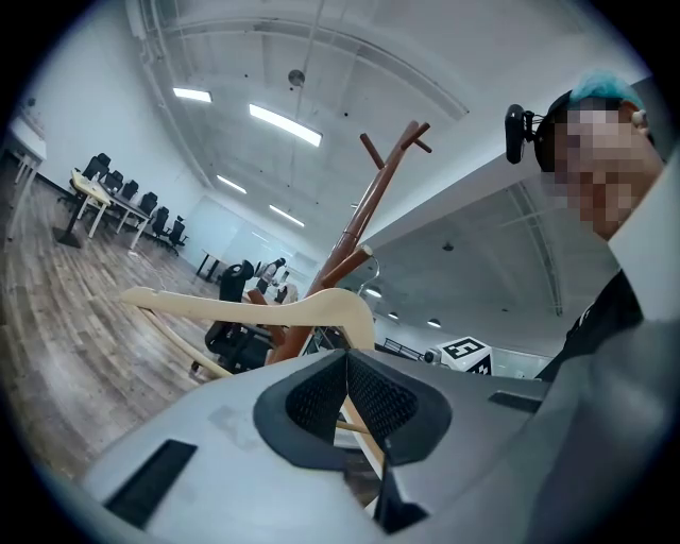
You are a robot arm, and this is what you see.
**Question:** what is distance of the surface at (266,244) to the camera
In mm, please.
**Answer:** 5136 millimeters

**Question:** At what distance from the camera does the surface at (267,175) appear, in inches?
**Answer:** 166.9 inches

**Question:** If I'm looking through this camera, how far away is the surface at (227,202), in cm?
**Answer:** 493.0 centimeters

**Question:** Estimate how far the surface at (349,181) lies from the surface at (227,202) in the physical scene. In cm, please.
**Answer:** 473.8 centimeters

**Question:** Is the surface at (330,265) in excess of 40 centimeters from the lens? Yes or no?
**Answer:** no

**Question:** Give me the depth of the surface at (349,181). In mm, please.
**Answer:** 3167 millimeters

